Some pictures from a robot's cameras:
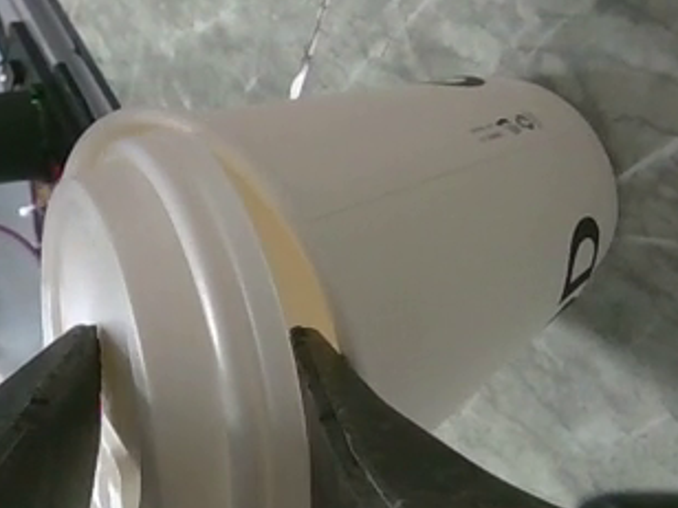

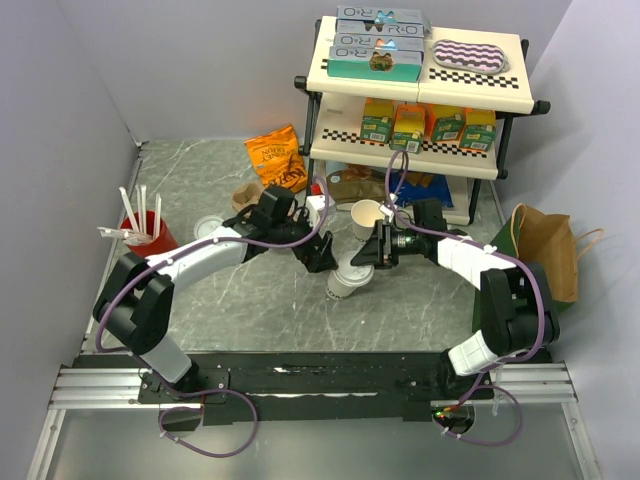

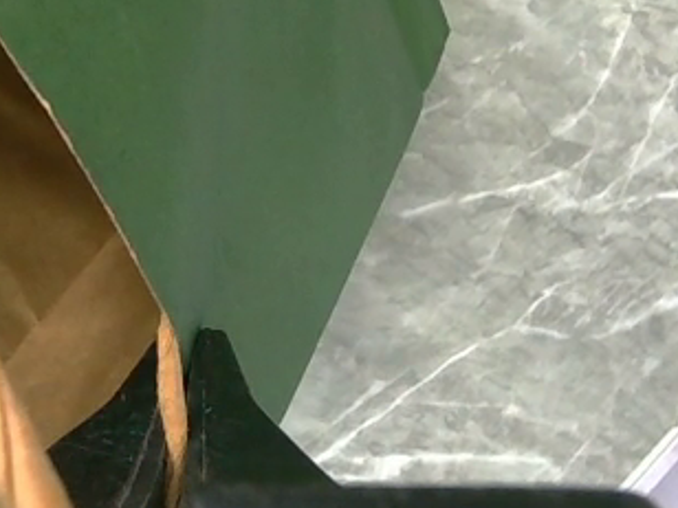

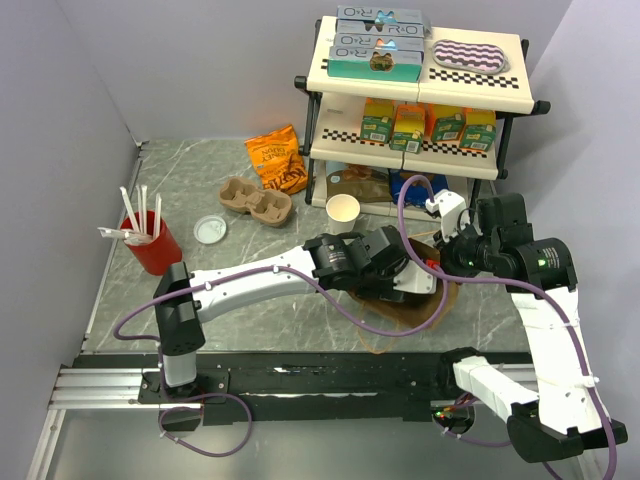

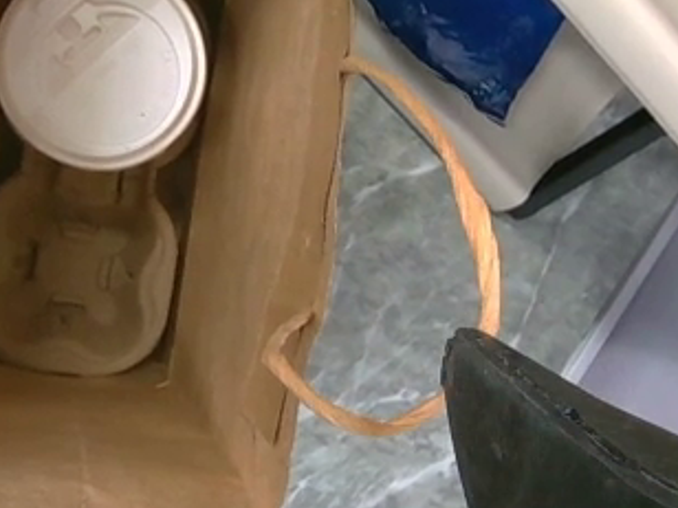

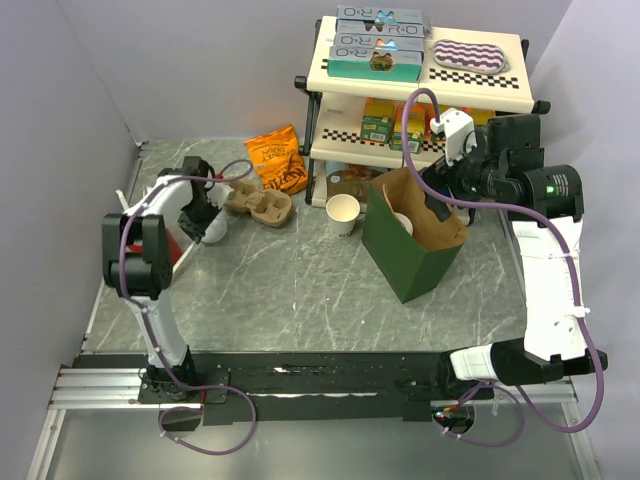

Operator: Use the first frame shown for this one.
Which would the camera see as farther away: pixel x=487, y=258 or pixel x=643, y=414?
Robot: pixel x=643, y=414
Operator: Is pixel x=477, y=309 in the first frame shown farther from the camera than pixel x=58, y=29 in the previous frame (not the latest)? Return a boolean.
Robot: False
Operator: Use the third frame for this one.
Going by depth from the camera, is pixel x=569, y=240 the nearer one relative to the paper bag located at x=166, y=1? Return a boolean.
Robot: False
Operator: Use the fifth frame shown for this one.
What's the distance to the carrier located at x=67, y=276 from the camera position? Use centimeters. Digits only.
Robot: 46.1
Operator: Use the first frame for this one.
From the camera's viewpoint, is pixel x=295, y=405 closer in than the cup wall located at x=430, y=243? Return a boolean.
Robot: True
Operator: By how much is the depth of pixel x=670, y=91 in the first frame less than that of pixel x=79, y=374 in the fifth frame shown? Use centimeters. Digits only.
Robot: 24.3
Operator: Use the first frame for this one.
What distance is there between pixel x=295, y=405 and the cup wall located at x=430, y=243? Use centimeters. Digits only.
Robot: 4.9
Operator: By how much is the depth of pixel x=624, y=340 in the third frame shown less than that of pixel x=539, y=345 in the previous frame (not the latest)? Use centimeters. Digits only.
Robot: 12.5
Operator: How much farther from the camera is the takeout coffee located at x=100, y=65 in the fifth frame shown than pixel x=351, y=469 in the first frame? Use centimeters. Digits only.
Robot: 26.2
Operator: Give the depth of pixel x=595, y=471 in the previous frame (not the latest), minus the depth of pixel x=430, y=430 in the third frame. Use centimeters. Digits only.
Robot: -36.1
